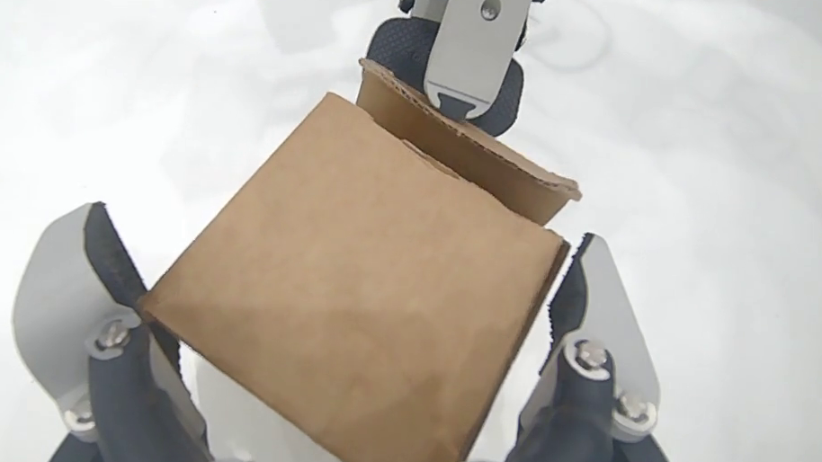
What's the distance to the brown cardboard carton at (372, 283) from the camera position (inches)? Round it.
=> 4 in
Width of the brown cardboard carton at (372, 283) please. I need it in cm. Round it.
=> 8 cm
